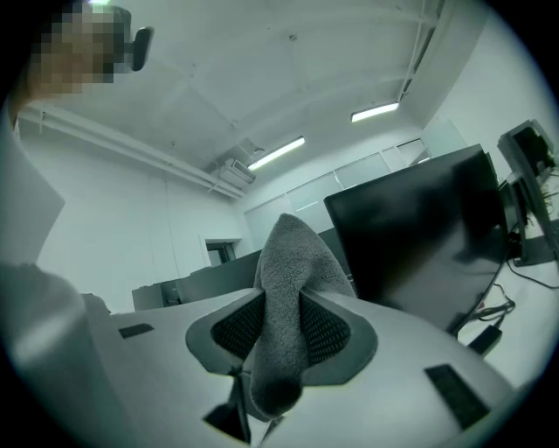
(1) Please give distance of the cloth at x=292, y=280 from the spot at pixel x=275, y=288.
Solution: 1.4 cm
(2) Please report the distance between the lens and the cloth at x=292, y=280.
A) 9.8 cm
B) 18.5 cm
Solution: A
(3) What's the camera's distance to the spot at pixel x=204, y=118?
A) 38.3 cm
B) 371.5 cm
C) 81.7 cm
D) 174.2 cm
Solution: D
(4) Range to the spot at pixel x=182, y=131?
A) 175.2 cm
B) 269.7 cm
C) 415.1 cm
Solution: A
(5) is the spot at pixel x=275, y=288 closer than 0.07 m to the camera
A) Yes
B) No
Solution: B
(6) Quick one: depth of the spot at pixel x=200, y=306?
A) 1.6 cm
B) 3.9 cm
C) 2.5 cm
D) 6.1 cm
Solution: D
